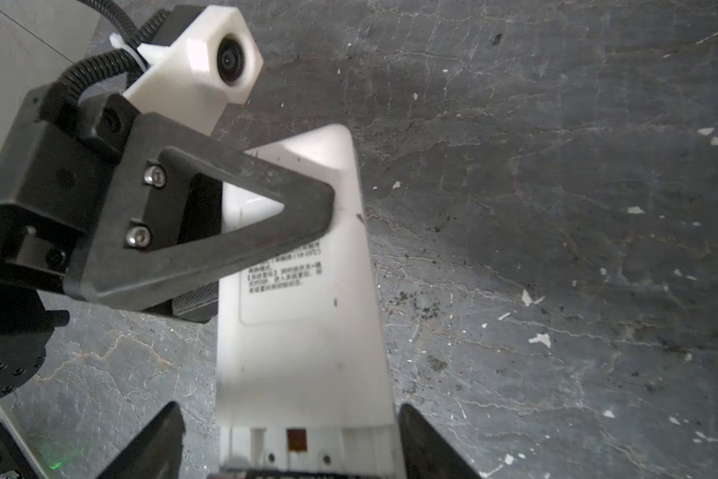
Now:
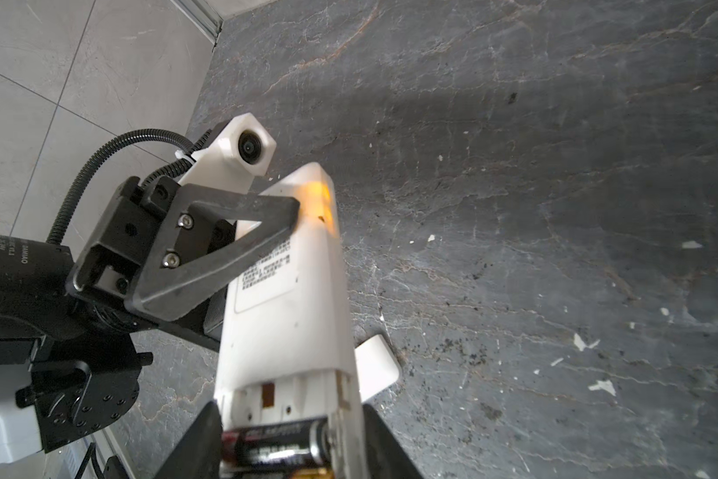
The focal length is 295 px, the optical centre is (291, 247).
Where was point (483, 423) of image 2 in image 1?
[428, 375]
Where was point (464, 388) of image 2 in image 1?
[414, 341]
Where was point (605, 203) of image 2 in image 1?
[569, 163]
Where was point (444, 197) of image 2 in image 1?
[414, 142]
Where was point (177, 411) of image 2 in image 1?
[83, 368]
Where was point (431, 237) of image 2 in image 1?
[396, 183]
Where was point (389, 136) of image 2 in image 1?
[360, 63]
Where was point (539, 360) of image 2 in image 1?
[488, 314]
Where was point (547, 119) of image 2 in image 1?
[528, 68]
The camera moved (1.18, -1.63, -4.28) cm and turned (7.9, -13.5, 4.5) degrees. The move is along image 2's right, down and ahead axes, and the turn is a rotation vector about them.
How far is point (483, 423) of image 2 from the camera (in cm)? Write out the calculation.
In image 1: (428, 375)
Lens distortion: small, but non-square pixels can throw off triangulation
Estimated depth ≈ 20.7 cm
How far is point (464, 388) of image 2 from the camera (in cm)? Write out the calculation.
In image 1: (414, 341)
Lens distortion: small, but non-square pixels can throw off triangulation
Estimated depth ≈ 21.8 cm
